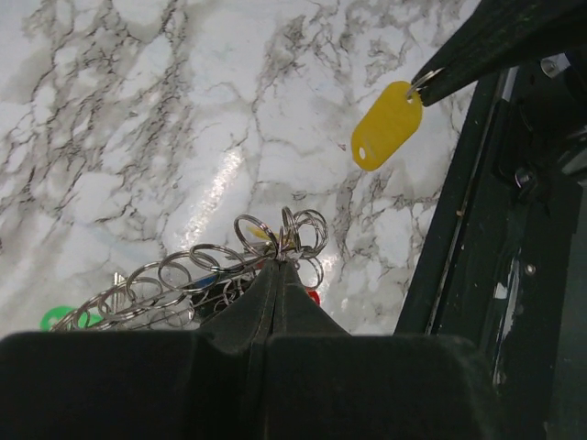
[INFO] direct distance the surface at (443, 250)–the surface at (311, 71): 217 mm
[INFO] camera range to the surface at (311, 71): 354 mm
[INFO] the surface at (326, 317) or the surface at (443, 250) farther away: the surface at (443, 250)
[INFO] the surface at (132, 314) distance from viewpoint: 247 mm
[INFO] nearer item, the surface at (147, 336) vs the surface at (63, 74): the surface at (147, 336)
